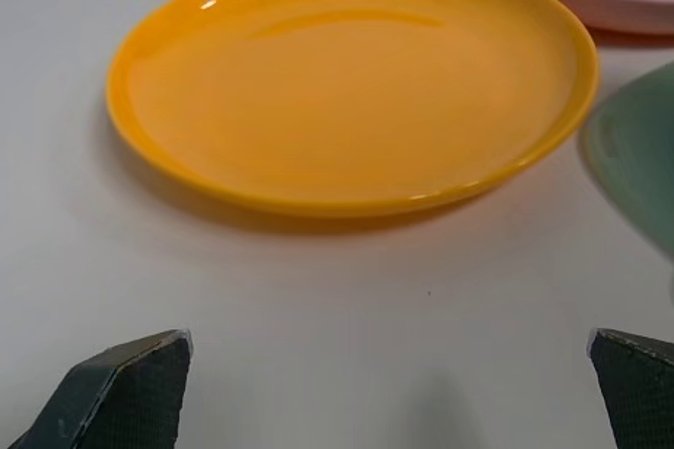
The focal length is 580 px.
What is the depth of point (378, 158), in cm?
21.5
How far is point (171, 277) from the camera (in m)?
0.18
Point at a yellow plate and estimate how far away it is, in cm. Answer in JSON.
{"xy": [353, 79], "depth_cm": 25.5}
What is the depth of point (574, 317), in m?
0.17
